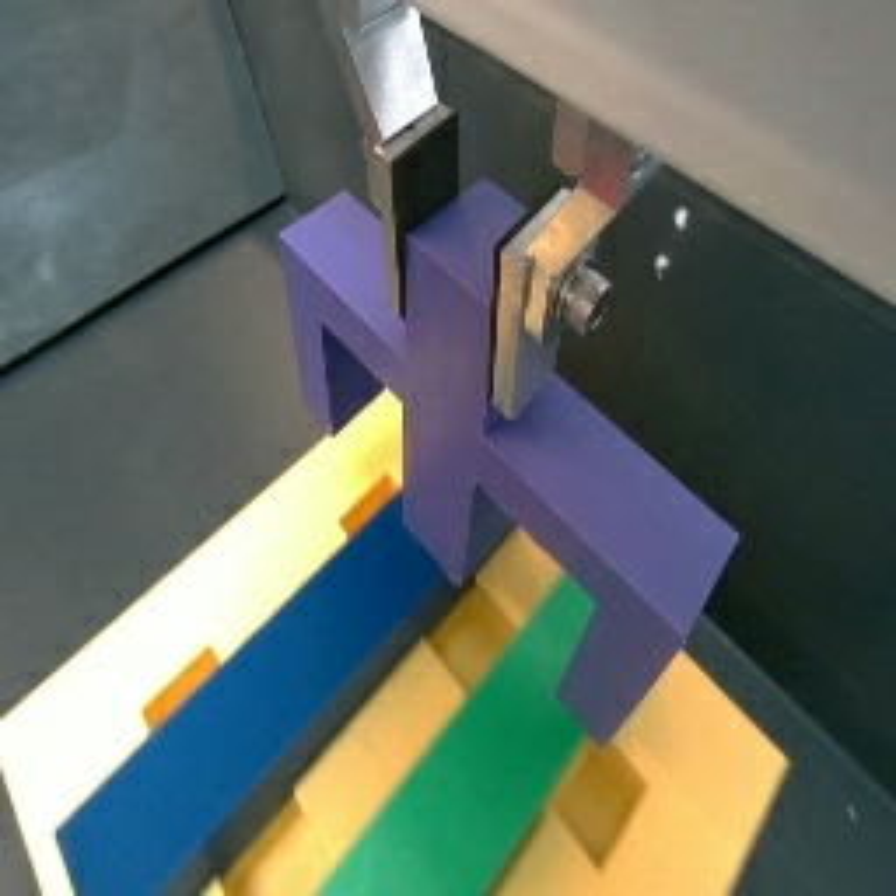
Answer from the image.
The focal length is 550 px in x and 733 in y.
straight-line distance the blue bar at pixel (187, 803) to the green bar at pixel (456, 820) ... 0.092 m
